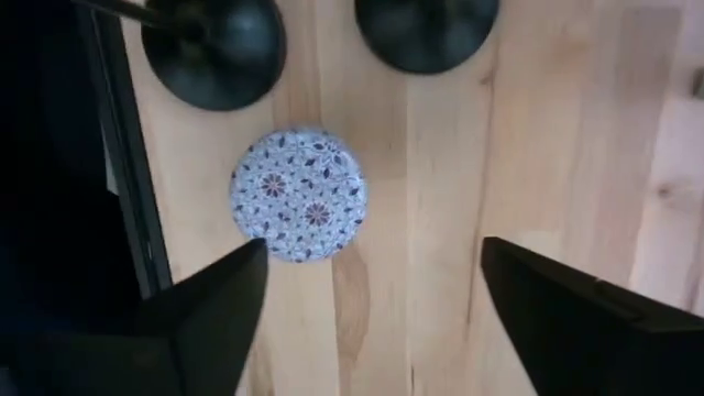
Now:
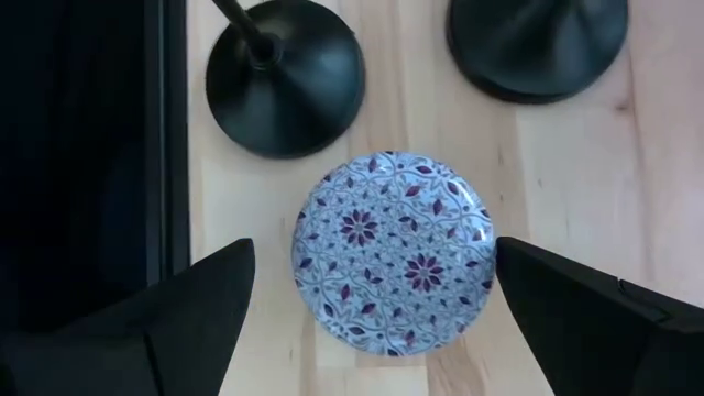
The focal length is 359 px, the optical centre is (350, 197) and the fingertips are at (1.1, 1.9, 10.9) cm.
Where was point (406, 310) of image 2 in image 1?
[305, 237]
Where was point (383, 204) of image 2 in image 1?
[289, 170]
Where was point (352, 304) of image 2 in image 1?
[271, 233]
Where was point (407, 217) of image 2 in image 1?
[306, 179]
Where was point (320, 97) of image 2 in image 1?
[246, 63]
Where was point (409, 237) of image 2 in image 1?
[307, 193]
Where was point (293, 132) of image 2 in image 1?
[225, 93]
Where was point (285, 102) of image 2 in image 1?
[217, 69]
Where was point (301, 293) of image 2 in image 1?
[238, 226]
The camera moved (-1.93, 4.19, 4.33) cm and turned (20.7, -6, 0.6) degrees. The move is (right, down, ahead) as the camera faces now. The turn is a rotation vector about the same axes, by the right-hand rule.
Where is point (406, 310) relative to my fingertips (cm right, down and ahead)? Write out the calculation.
Same point in image 1: (305, 237)
Lens distortion: small
Corrected for the turn = (305, 237) rotated by (-20.7, 6, -0.6) degrees = (341, 380)
Parallax in y = 380 - 310 = 70 px
Pixels from centre = 380 - 197 = 183 px
Depth = (focal length * move down - pixels from centre * move ahead) / parallax = (359 * 4.19 - 183 * 4.33) / 70 = (1504.21 - 792.39) / 70 = 711.82 / 70 = 10.2 cm
Right of the camera = (x - centre x) * depth / focal length = (406 - 350) * 10.2 / 359 = 1.6 cm
Down from the camera = (y - centre y) * depth / focal length = (310 - 197) * 10.2 / 359 = 3.2 cm
Offset = (right, down, depth) - fingertips = (1.6, 3.2, 10.2) - (1.1, 1.9, 10.9) = (0.5, 1.3, -0.7) cm
Between the fingers? yes
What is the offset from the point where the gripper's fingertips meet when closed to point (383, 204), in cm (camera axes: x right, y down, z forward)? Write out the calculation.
Same point in image 1: (289, 170)
Lens distortion: small
Corrected for the turn = (289, 170) rotated by (-20.7, 6, -0.6) degrees = (326, 303)
Parallax in y = 303 - 204 = 99 px
Pixels from centre = 303 - 197 = 106 px
Depth = (focal length * move down - pixels from centre * move ahead) / parallax = (359 * 4.19 - 106 * 4.33) / 99 = (1504.21 - 458.98) / 99 = 1045.23 / 99 = 10.6 cm
Right of the camera = (x - centre x) * depth / focal length = (383 - 350) * 10.6 / 359 = 1.0 cm
Down from the camera = (y - centre y) * depth / focal length = (204 - 197) * 10.6 / 359 = 0.2 cm
Offset = (right, down, depth) - fingertips = (1.0, 0.2, 10.6) - (1.1, 1.9, 10.9) = (-0.1, -1.7, -0.3) cm
Between the fingers? maybe
